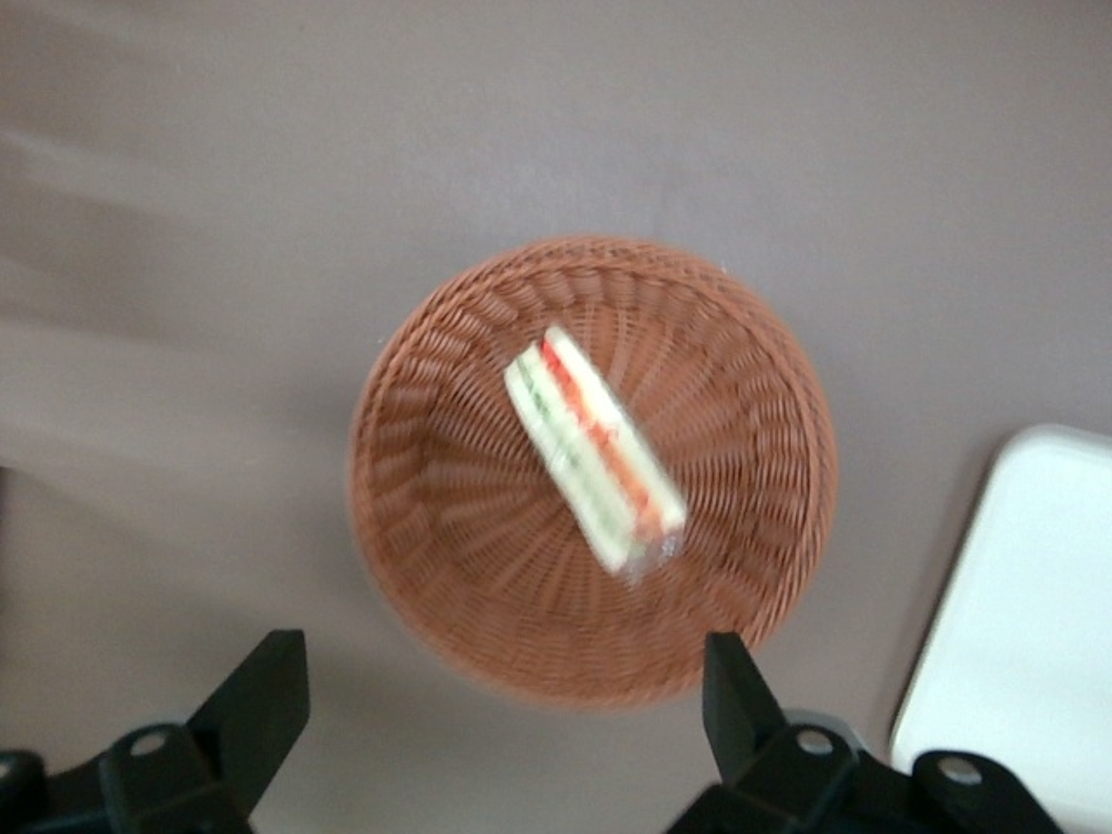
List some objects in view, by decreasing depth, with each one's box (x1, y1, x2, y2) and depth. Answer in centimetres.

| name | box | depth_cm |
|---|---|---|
| white tray | [891, 426, 1112, 832] | 47.6 |
| brown wicker basket | [349, 236, 836, 707] | 45.4 |
| wrapped sandwich | [504, 327, 686, 579] | 33.7 |

